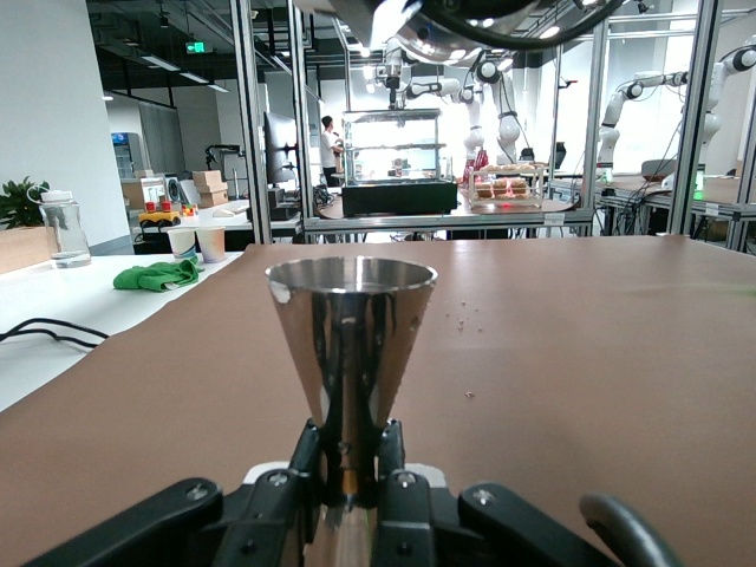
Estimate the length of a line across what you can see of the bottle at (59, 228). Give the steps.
Actual span ≈ 8.3 cm
Edges: (47, 232), (79, 224)
Span in pixels = sqrt((79 - 47)^2 + (232 - 224)^2) = 33 px
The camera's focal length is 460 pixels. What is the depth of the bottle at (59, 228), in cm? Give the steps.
Distance = focal length * actual span / span in pixels = 460 * 8.3 / 33 = 115.7 cm
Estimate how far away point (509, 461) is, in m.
0.360
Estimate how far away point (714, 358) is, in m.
0.520
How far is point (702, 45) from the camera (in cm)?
113.7
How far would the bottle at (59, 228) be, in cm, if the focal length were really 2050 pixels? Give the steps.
Distance = focal length * actual span / span in pixels = 2050 * 8.3 / 33 = 515.6 cm
